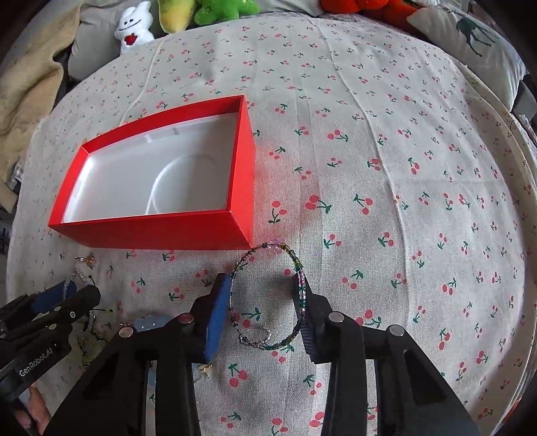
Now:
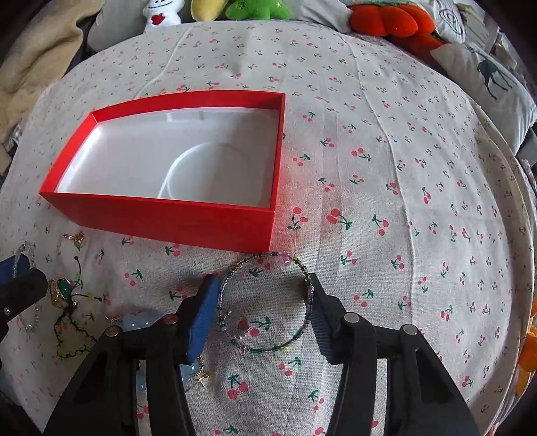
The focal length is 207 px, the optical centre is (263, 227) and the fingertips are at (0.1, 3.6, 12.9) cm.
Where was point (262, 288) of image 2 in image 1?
[248, 280]
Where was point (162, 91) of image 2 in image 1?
[143, 111]
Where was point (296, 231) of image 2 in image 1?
[277, 224]
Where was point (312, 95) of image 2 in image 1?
[284, 86]
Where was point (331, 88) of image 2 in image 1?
[304, 75]
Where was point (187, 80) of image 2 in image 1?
[164, 96]
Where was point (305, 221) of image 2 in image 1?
[284, 213]
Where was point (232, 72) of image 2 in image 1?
[206, 79]
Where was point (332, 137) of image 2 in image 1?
[306, 124]
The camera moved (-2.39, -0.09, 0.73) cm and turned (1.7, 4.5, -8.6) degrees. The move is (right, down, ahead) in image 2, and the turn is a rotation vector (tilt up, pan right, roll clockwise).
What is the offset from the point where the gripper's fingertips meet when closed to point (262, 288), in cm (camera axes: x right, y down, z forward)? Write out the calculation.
Same point in image 1: (248, 280)
Lens distortion: small
With the camera's turn undone = (248, 280) rotated by (-1.7, -4.5, 8.6) degrees = (223, 283)
Parallax in x = 223 - 262 = -39 px
Pixels from centre = 223 - 263 = -40 px
Depth = (focal length × move right - pixels from centre × move ahead) / parallax = (207 × (-2.39) - (-40) × 0.73) / (-39) = (-494.73 - (-29.2)) / (-39) = -465.53 / (-39) = 11.9 cm
Right of the camera = (x - centre x) × depth / focal length = (262 - 263) × 11.9 / 207 = -0.1 cm
Down from the camera = (y - centre y) × depth / focal length = (288 - 227) × 11.9 / 207 = 3.5 cm
From the fingertips = (right, down, depth) - fingertips = (-0.1, 3.5, 11.9) - (0.1, 3.6, 12.9) = (-0.2, -0.1, -1.0) cm
Between the fingers? yes
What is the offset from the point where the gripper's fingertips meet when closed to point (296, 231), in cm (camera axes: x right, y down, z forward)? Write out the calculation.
Same point in image 1: (277, 224)
Lens distortion: small
With the camera's turn undone = (277, 224) rotated by (-1.7, -4.5, 8.6) degrees = (261, 231)
Parallax in x = 261 - 296 = -35 px
Pixels from centre = 261 - 263 = -2 px
Depth = (focal length × move right - pixels from centre × move ahead) / parallax = (207 × (-2.39) - (-2) × 0.73) / (-35) = (-494.73 - (-1.46)) / (-35) = -493.27 / (-35) = 14.1 cm
Right of the camera = (x - centre x) × depth / focal length = (296 - 263) × 14.1 / 207 = 2.2 cm
Down from the camera = (y - centre y) × depth / focal length = (231 - 227) × 14.1 / 207 = 0.3 cm
From the fingertips = (right, down, depth) - fingertips = (2.2, 0.3, 14.1) - (0.1, 3.6, 12.9) = (2.1, -3.3, 1.2) cm
Between the fingers? no
